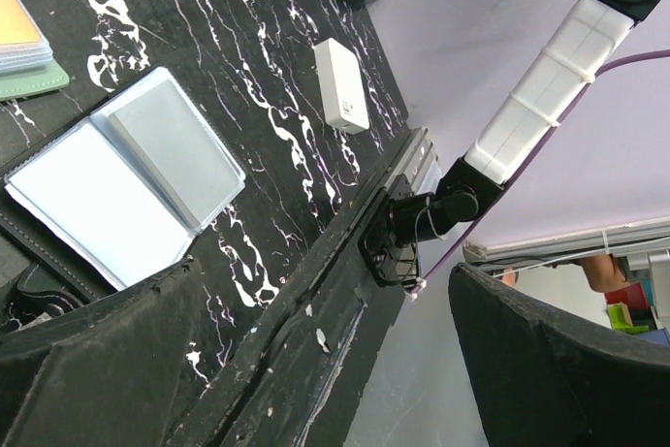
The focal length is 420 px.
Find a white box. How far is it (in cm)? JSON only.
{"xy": [341, 90], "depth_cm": 49.1}
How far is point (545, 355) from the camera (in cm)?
8.4
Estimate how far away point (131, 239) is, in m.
0.236
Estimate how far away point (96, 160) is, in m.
0.230
